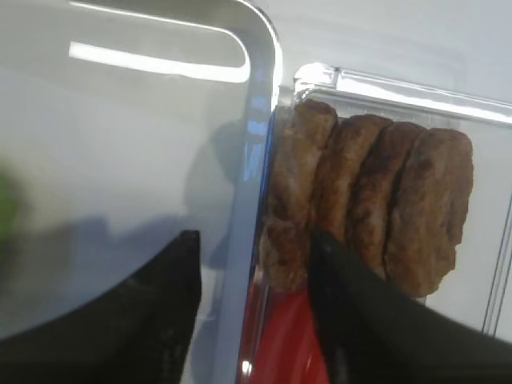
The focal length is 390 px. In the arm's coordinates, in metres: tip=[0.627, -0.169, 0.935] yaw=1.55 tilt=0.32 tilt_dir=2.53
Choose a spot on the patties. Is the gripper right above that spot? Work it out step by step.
Patties: pixel (376, 207)
Spot straight below the gripper: (224, 204)
Offset right in the picture ≈ 0.063 m
Offset up in the picture ≈ 0.007 m
Picture right, in the arm's axes = (cos(yaw), sin(yaw)) = (cos(1.55), sin(1.55)) = (0.021, 1.000)
Picture up, in the arm's axes = (-sin(yaw), cos(yaw)) = (-1.000, 0.021)
Move = offset right × picture right + offset up × picture up = 0.063 × (0.021, 1.000) + 0.007 × (-1.000, 0.021) = (-0.006, 0.063) m
Goal = tip + move = (0.627, -0.169) + (-0.006, 0.063) = (0.621, -0.106) m
Distance to move = √((-0.006)² + 0.063²) = 0.063 m
Lined up (within 0.02 m)? 0.063 ≥ 0.02, so no
